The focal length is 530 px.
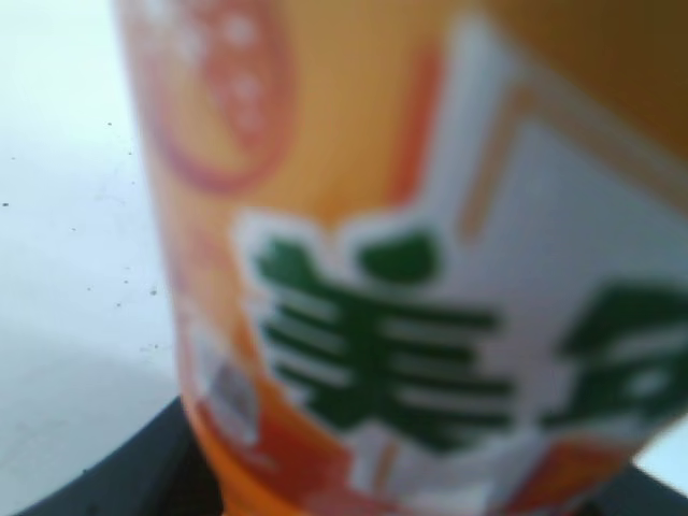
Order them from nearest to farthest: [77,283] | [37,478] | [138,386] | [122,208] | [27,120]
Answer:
[37,478], [138,386], [77,283], [122,208], [27,120]

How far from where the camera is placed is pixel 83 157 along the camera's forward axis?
24.8 cm

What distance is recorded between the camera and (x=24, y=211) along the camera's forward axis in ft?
0.729

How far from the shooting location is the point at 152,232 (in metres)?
0.222

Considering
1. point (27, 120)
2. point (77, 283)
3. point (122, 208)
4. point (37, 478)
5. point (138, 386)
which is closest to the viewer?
point (37, 478)

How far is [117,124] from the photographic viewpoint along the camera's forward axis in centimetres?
26.8

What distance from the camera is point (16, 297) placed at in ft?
0.636

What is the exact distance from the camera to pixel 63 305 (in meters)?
0.194

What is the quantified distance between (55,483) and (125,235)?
3.84 inches

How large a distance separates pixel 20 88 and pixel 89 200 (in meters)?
0.098

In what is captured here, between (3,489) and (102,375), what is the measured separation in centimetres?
4.0

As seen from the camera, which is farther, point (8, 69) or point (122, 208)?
point (8, 69)

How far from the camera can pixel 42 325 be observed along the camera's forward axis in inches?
7.38

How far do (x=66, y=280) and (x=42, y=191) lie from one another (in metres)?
0.053

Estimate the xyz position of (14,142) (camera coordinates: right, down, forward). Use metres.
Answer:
(-0.154, -0.046, 0.250)

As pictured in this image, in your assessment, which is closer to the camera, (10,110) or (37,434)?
(37,434)

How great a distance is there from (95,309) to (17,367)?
0.098 feet

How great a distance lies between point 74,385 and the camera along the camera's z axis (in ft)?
0.571

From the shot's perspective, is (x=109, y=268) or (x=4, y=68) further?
(x=4, y=68)

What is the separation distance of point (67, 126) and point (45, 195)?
1.96 inches

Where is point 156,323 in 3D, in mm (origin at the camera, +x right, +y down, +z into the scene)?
(-68, 30, 193)

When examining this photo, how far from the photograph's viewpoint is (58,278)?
0.661 ft

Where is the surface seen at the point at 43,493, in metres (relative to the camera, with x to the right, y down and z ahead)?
(-0.085, 0.072, 0.151)
